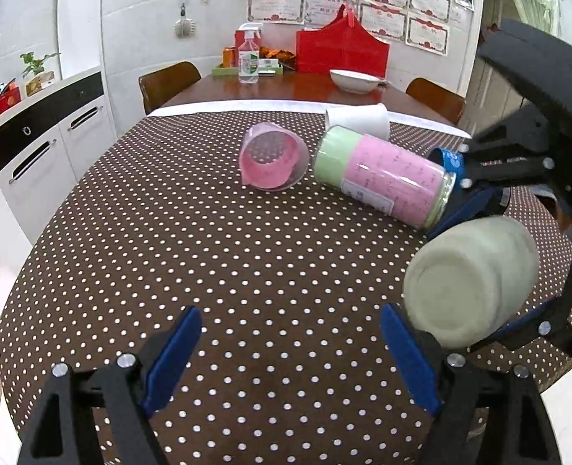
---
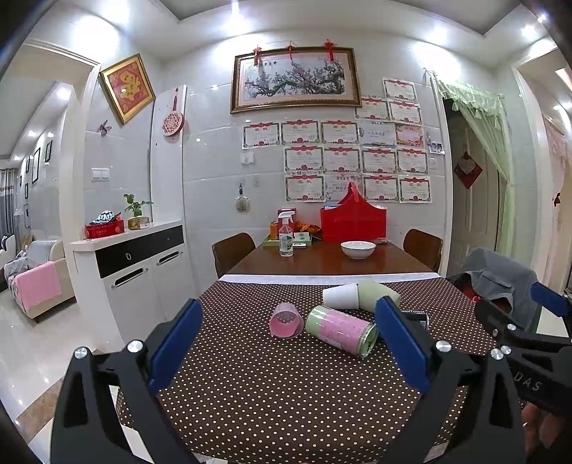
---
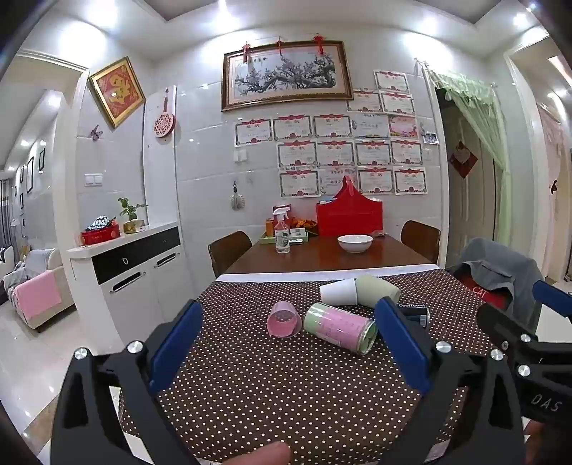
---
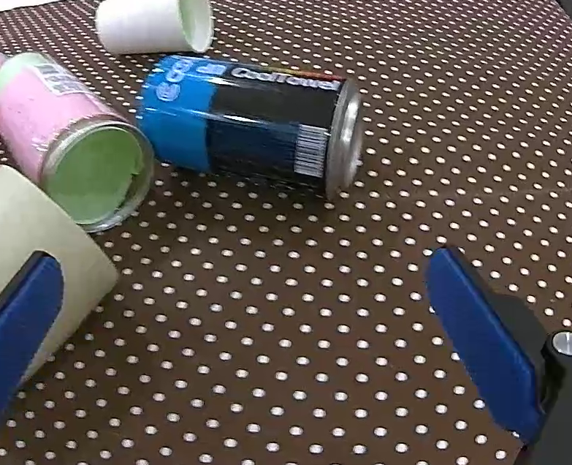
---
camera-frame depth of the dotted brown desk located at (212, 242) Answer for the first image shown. 215 mm
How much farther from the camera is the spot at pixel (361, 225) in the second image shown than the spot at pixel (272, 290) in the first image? 1140 mm
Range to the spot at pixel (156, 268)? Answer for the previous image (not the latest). 1320 mm
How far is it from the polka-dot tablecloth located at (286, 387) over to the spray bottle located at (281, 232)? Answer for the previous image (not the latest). 809 mm
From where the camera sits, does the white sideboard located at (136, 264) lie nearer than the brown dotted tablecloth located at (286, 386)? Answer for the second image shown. No
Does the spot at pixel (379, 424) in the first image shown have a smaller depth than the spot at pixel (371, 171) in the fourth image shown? Yes
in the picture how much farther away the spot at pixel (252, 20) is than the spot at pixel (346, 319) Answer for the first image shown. 779 mm
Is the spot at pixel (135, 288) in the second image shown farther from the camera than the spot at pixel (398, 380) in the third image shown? Yes
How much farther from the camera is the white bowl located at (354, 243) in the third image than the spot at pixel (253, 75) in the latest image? 716 mm
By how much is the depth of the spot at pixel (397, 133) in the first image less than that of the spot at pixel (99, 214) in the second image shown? 618 mm
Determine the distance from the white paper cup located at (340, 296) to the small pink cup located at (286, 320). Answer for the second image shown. 160 mm
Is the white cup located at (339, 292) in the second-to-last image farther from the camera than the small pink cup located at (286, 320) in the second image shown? Yes
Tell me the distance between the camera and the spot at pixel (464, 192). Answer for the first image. 144 mm
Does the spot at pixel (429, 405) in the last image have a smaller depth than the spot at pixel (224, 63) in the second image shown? Yes
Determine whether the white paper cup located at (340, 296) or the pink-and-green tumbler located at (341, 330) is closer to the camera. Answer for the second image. The pink-and-green tumbler
